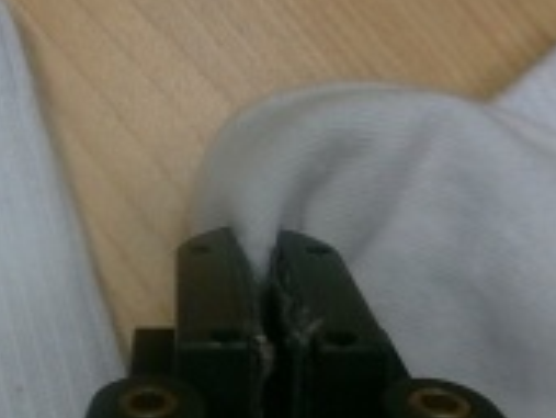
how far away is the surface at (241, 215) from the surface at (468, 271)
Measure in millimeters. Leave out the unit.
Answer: 35
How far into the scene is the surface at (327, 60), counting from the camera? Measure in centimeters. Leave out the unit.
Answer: 14.0
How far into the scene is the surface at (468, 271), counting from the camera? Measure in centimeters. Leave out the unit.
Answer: 11.0
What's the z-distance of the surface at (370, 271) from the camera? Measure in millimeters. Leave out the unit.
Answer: 103
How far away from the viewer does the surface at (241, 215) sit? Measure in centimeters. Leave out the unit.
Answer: 10.3
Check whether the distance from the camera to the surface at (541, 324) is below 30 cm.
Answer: yes
